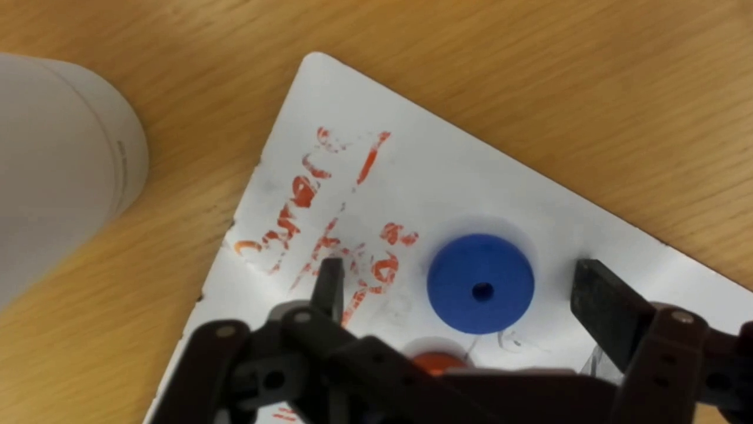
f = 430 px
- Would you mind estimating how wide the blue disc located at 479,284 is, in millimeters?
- 38 mm.
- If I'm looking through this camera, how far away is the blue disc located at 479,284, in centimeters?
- 16.0 cm.
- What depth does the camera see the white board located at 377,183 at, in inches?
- 6.0 in.
